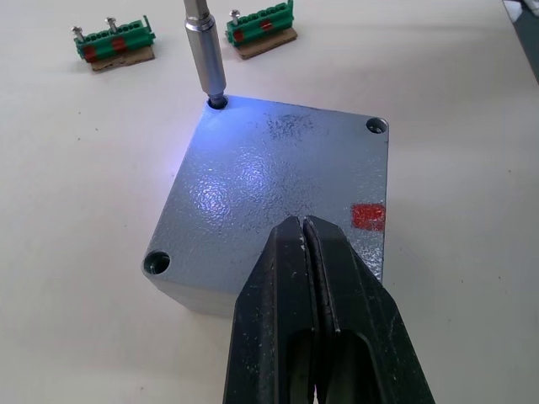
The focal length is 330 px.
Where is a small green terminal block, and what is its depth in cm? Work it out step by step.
Location: (251, 27)
Opposite edges: (226, 30), (293, 17)
Apparent span = sqrt((293 - 226)^2 + (30 - 17)^2) = 68 px
Actual span ≈ 4.8 cm
Distance from the camera = focal length * actual span / apparent span = 330 * 4.8 / 68 = 23.3 cm
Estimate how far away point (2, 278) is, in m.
0.156
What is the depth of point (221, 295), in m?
0.102
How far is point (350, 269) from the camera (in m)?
0.069
